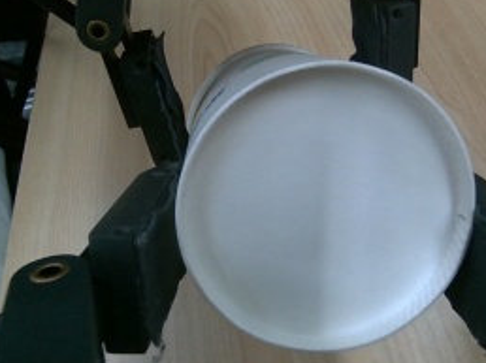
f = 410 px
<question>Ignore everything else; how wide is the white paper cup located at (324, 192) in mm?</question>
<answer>53 mm</answer>
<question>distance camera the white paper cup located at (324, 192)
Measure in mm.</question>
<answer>74 mm</answer>
